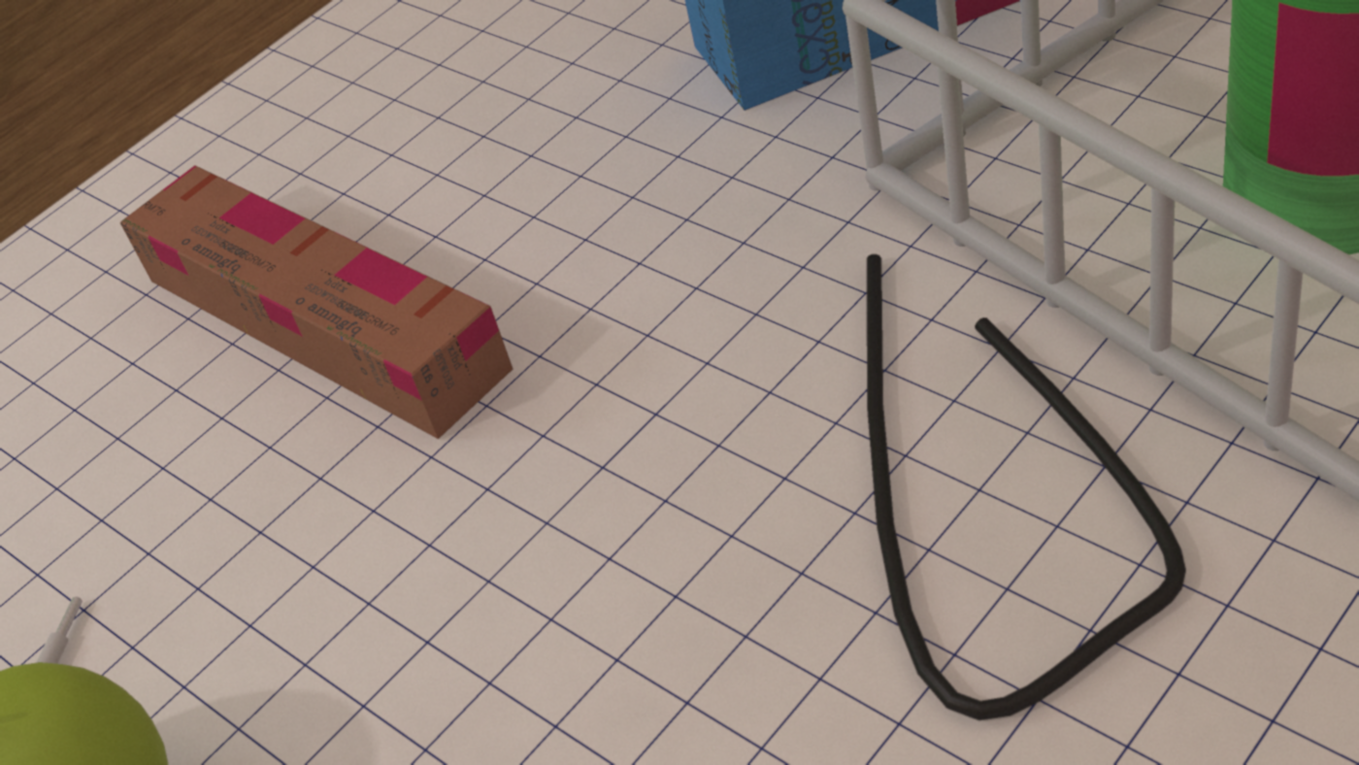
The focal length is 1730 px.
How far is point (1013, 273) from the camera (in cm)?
68.1
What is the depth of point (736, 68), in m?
0.782
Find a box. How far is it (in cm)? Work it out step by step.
Pixel: (321, 299)
Edge pixels: (284, 353), (348, 238)
Size in the image = sqrt((348 - 284)**2 + (353 - 238)**2) = 132 px
Actual size ~ 5.6 cm
Distance = focal length * actual size / size in the image = 1730 * 5.6 / 132 = 73.4 cm
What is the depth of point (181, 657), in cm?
63.3
